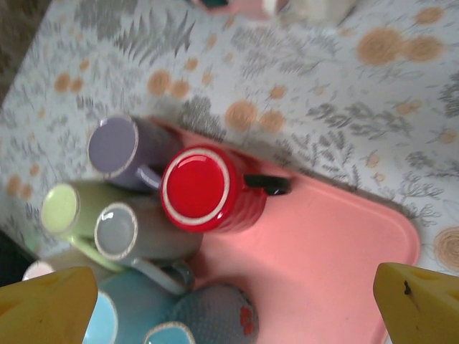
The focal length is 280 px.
Is the gripper opening of 200 millimetres too narrow to fit around the mug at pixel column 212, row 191?
A: No B: Yes
A
To end up at the mug, should the pink tray at pixel column 305, row 263 be nudged left or right?
A: right B: left
B
Relative to where the pink tray at pixel column 305, row 263 is in the frame, is the mug up or down?
A: down B: up
B
